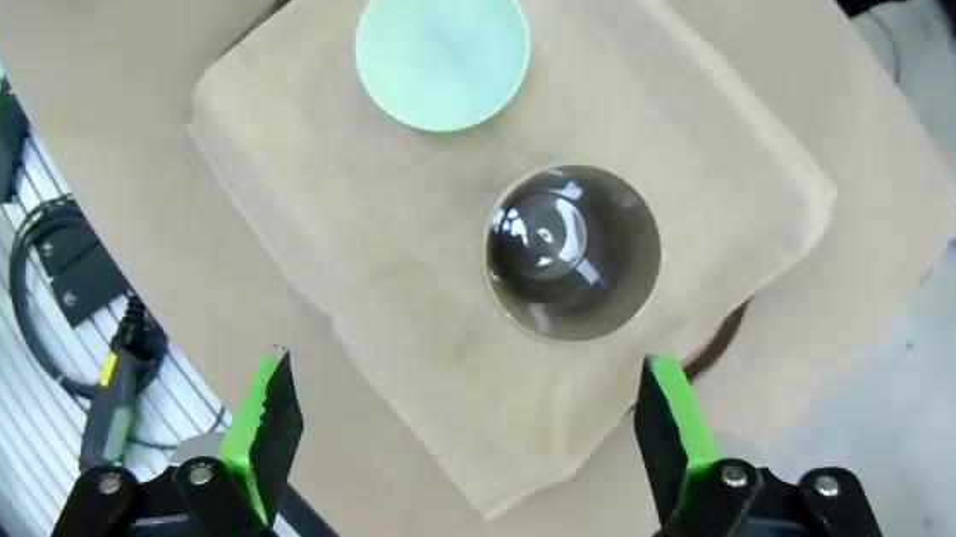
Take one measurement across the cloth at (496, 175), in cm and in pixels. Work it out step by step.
Actual size: about 34.3 cm
Edges: (332, 323), (677, 15)
Size in pixels = sqrt((677 - 332)^2 + (323 - 15)^2) = 462 px
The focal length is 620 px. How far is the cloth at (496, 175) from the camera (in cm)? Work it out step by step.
Distance = focal length * actual size / size in pixels = 620 * 34.3 / 462 = 46.0 cm
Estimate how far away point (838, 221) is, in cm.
43.3
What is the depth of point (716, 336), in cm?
41.9
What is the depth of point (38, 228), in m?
0.596
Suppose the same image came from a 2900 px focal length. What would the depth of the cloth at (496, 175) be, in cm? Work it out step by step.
Distance = focal length * actual size / size in pixels = 2900 * 34.3 / 462 = 215.3 cm
